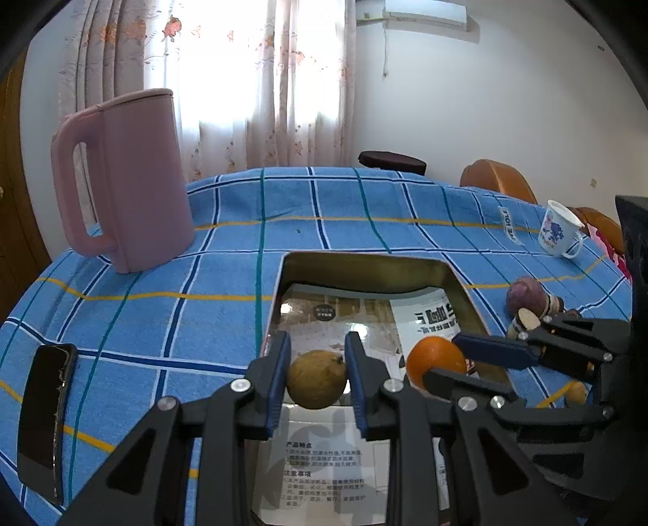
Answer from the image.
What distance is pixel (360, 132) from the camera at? I'd say 219.8 cm.
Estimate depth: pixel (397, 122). Estimated at 201.1 cm.
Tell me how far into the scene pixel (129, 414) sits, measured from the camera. It's 11.5 cm away.
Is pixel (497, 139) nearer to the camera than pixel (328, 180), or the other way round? Pixel (328, 180) sits closer.
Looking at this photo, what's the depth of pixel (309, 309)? It's about 21.1 cm away.
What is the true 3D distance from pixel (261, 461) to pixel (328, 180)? 36.8 cm
